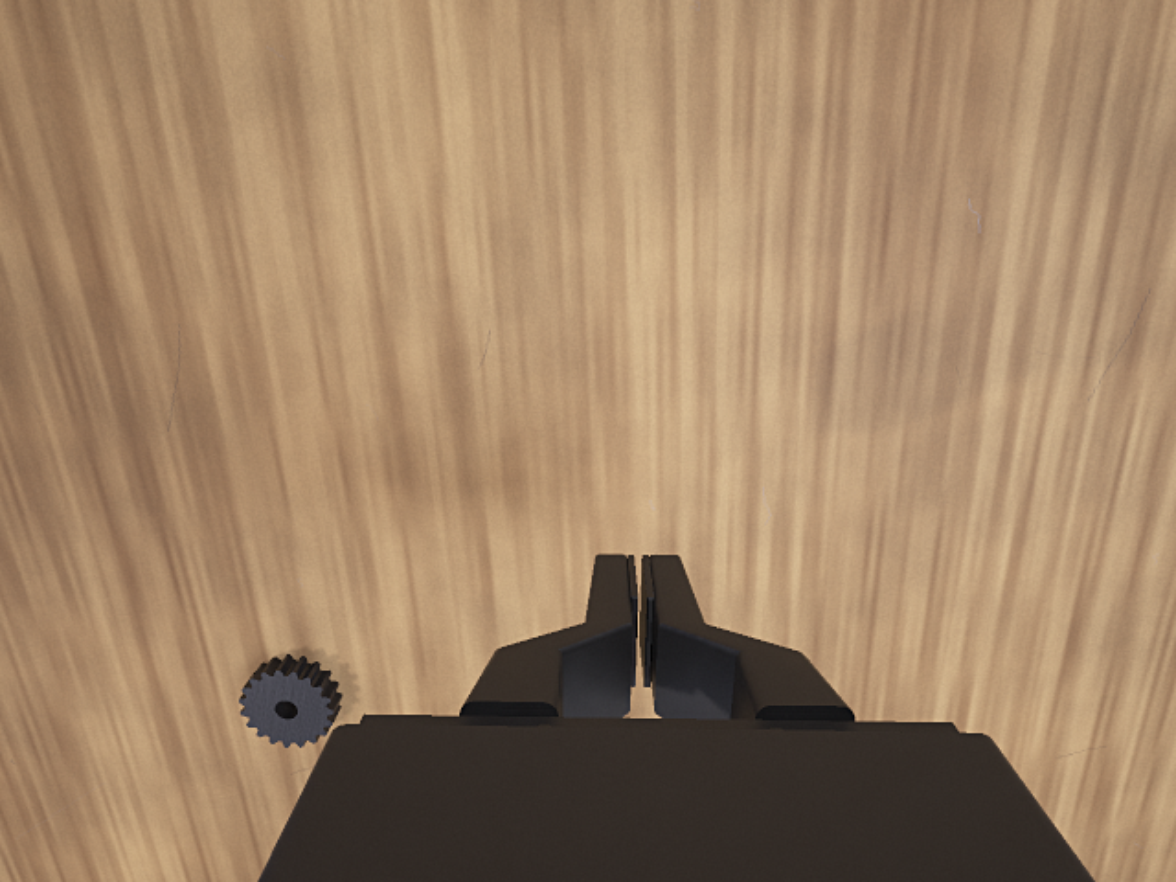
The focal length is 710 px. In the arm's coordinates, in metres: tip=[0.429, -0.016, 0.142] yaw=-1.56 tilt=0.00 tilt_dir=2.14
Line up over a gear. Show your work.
Gear: at (291, 701)
Where the gripper would land: (626, 492)
Offset right in the image ≈ -0.112 m
Offset up in the image ≈ -0.073 m
Image right, in the arm's axes = (cos(yaw), sin(yaw)) = (cos(-1.56), sin(-1.56)) = (0.011, -1.000)
Image up, in the arm's axes = (-sin(yaw), cos(yaw)) = (1.000, 0.011)
Move = offset right * image right + offset up * image up = -0.112 * (0.011, -1.000) + (-0.073) * (1.000, 0.011) = (-0.074, 0.111) m
Goal = tip + move = (0.429, -0.016) + (-0.074, 0.111) = (0.355, 0.095) m
Distance to move = sqrt((-0.074)^2 + 0.111^2) = 0.133 m
Already lined up (within 0.02 m)? 0.133 >= 0.02, so no
